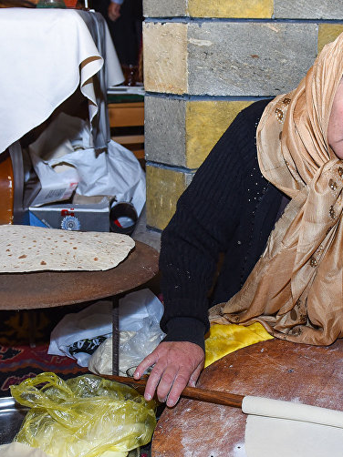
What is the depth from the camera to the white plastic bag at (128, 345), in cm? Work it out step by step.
Edge pixels: (152, 321), (106, 374)
Real size parallel to the image plane ≈ 22.9 cm
Size in pixels = √((152 − 106)² + (374 − 321)²) = 70 px
Focal length ≈ 640 px
Distance = focal length × real size ÷ size in pixels = 640 × 22.9 ÷ 70 = 209.4 cm
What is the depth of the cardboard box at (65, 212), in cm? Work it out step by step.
Edge pixels: (28, 212), (109, 214)
Real size parallel to the image plane ≈ 31.3 cm
Size in pixels = √((109 − 28)² + (214 − 212)²) = 81 px
Distance = focal length × real size ÷ size in pixels = 640 × 31.3 ÷ 81 = 247.3 cm
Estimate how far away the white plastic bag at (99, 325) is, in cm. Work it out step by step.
Edge pixels: (48, 348), (162, 316)
Real size parallel to the image plane ≈ 40.9 cm
Size in pixels = √((162 − 48)² + (348 − 316)²) = 118 px
Distance = focal length × real size ÷ size in pixels = 640 × 40.9 ÷ 118 = 221.8 cm
